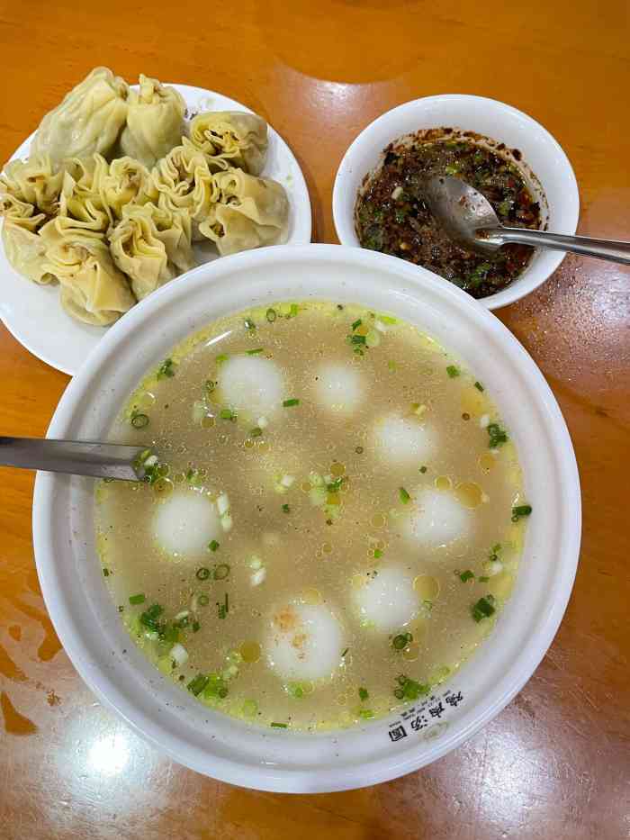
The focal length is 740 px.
Looking at this photo, would you say the spot at (474, 124) is nearer to the camera than the spot at (285, 597)? -> no
Looking at this photo, would you say the large soup bowl at (366, 740) is nearer to the camera than the steamed dumpling at (186, 185)? -> yes
Please tell me the depth of the white rice ball at (304, 642) as seen from the camera. [centimetres] Number only. -> 27.2
Tell me if the spot at (530, 713) is beyond 40 centimeters from the camera. -> no
Estimate the distance between the camera and the spot at (141, 445). [centimetres] Number only. -> 29.0
Q: distance between the steamed dumpling at (186, 185) and the large soup bowl at (366, 740), in centimetres? Number only. -> 25.2
Could you work out the distance between the spot at (141, 445) and the white rice ball at (304, 642), in centimetres? Number only. -> 9.8
